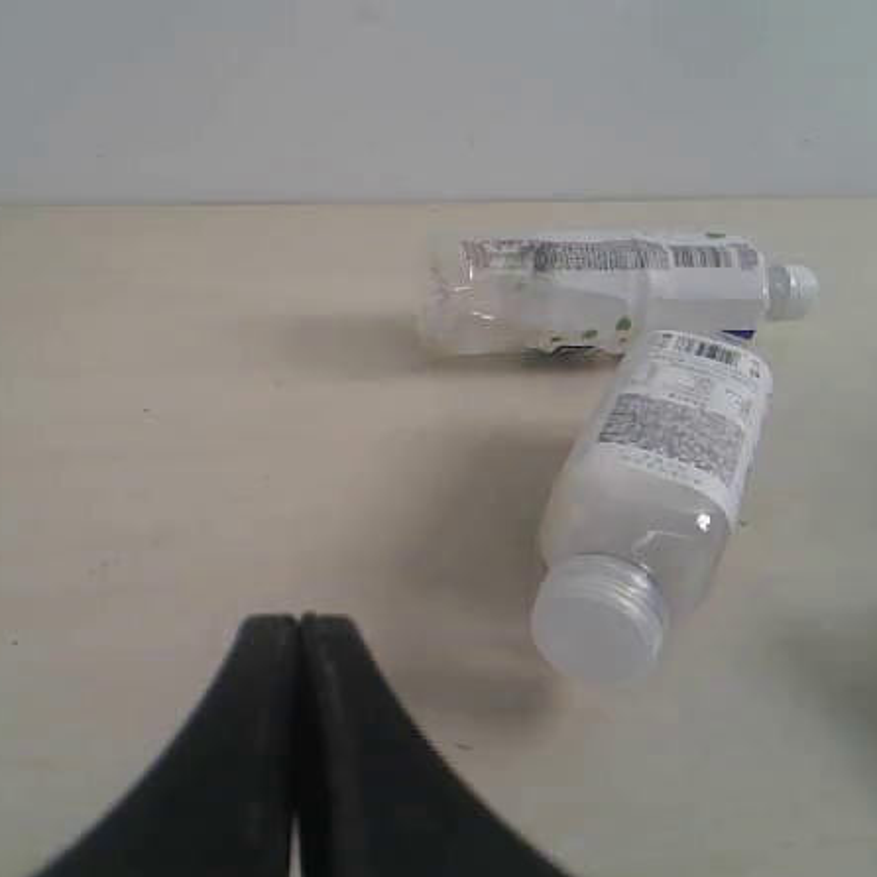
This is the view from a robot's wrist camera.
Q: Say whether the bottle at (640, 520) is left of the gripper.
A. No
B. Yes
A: A
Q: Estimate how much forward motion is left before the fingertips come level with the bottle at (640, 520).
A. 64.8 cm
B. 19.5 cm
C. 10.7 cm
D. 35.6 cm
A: B
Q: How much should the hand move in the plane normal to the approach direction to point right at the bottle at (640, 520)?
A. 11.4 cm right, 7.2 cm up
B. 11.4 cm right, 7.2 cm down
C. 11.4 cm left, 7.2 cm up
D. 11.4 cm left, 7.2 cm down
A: B
